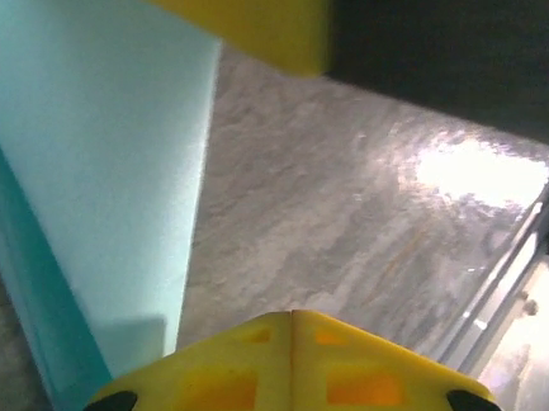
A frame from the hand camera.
you're the gripper. is the light blue paper sheet at pixel (79, 149) less than 30 mm from your fingertips? (yes/no)
no
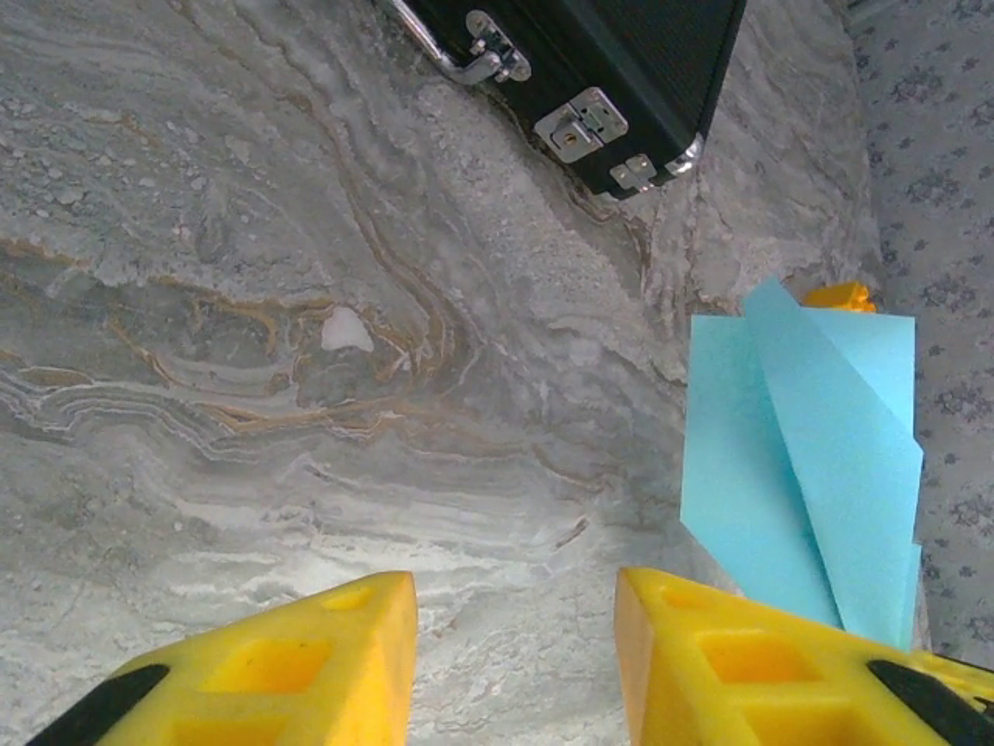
you're the gripper. is the paper at pixel (802, 454) less than 300 mm from your fingertips? (yes/no)
yes
